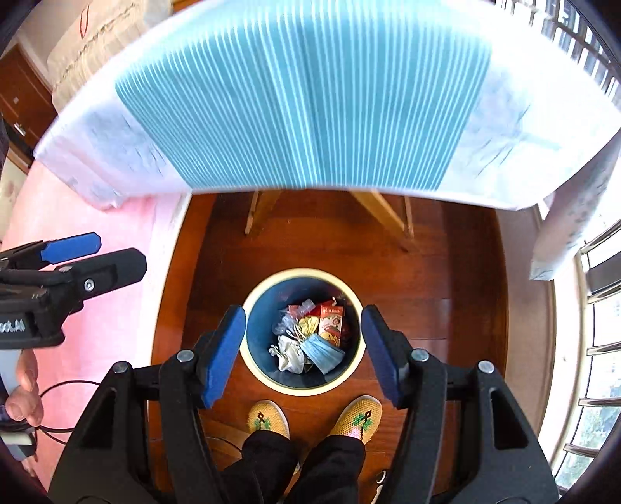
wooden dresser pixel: wooden dresser not found
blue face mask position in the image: [321, 353]
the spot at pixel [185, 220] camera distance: 551mm
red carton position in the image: [330, 320]
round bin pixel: [252, 365]
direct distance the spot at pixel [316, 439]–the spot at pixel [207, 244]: 751mm
